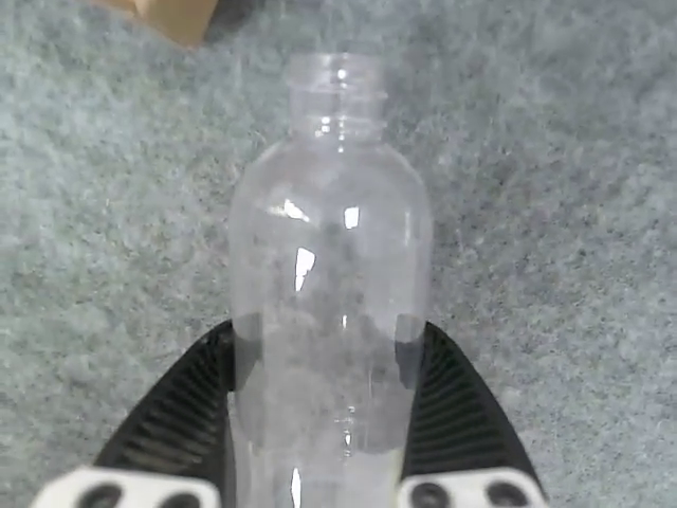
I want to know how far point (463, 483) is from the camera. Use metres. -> 0.078m.
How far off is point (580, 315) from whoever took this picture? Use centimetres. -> 17.5cm.
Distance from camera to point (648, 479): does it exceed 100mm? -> Yes.
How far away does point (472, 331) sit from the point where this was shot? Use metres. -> 0.173m.
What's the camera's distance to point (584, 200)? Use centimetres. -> 16.2cm.
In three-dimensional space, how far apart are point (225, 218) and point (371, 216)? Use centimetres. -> 5.3cm.
